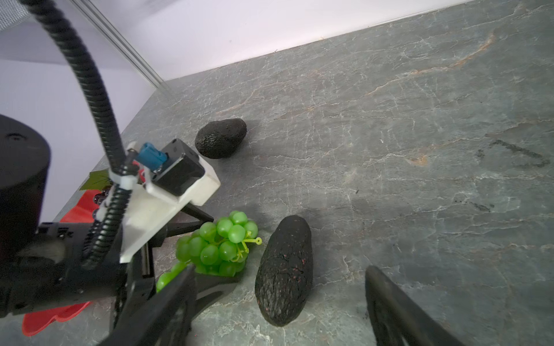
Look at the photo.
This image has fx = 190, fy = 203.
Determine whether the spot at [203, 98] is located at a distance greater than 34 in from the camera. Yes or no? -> no
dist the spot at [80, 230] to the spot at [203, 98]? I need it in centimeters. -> 43.9 cm
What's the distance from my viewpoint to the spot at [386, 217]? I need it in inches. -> 8.1 in
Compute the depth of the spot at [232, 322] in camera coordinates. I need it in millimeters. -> 211 mm
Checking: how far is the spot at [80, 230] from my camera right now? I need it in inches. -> 6.1 in
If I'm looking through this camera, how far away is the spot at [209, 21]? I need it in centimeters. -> 52.2 cm
